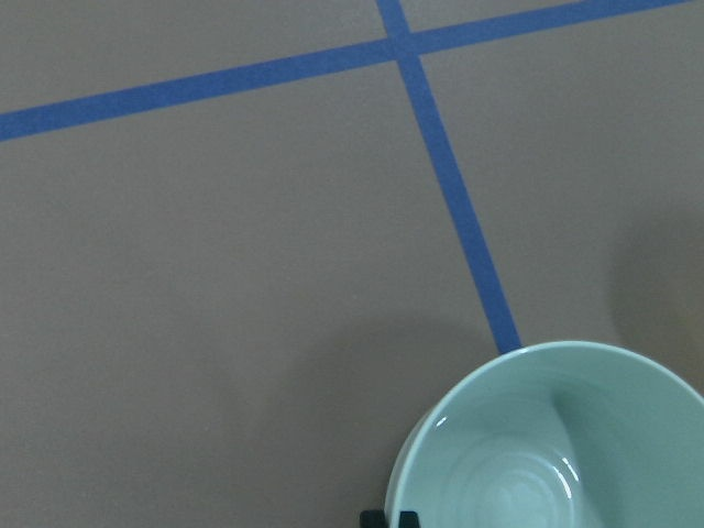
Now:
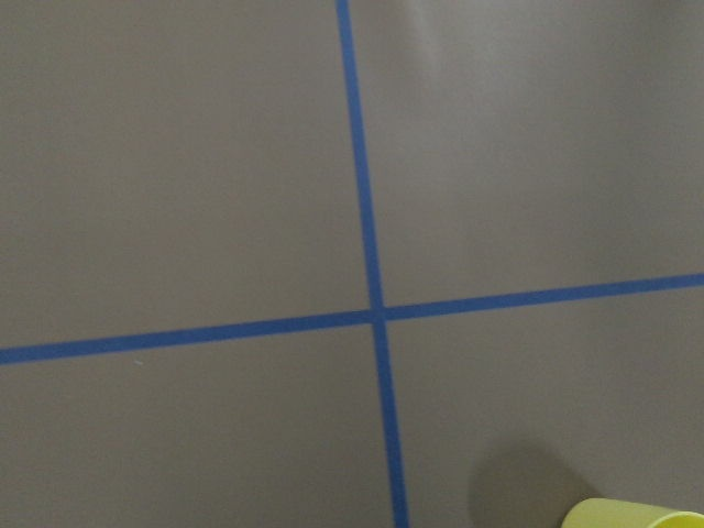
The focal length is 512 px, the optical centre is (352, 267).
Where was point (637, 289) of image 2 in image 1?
out of view
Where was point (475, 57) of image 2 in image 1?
out of view
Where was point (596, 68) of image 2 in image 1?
out of view
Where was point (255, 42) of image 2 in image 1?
out of view
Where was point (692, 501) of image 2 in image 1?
out of view
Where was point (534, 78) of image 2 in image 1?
out of view
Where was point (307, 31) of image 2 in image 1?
out of view
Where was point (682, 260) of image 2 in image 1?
out of view
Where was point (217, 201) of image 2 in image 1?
out of view
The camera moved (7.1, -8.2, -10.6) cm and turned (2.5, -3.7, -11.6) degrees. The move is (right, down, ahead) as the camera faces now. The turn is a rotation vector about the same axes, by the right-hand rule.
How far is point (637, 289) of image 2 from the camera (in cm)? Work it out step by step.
Same point in image 1: out of view, so can't triangulate
Estimated depth ≈ 37.0 cm
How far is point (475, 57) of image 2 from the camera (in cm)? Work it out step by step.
Same point in image 1: out of view, so can't triangulate
Estimated depth ≈ 37.8 cm
